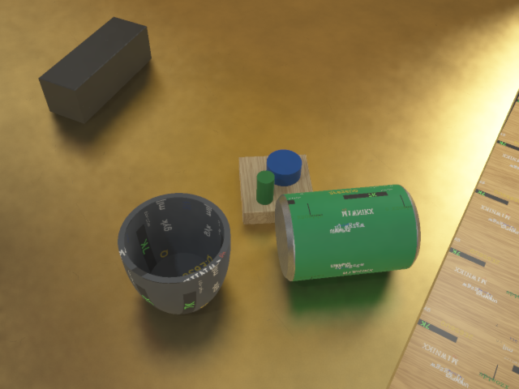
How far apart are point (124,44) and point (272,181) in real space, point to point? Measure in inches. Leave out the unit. 11
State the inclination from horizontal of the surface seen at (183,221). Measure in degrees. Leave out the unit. 83
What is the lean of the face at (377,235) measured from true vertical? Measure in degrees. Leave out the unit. 46
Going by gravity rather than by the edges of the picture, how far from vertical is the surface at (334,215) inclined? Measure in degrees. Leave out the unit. 75
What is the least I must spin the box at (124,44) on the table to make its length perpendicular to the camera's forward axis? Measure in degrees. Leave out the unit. 65
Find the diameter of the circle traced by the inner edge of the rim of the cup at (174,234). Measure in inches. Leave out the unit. 3
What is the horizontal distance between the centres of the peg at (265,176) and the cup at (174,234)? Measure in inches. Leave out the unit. 4
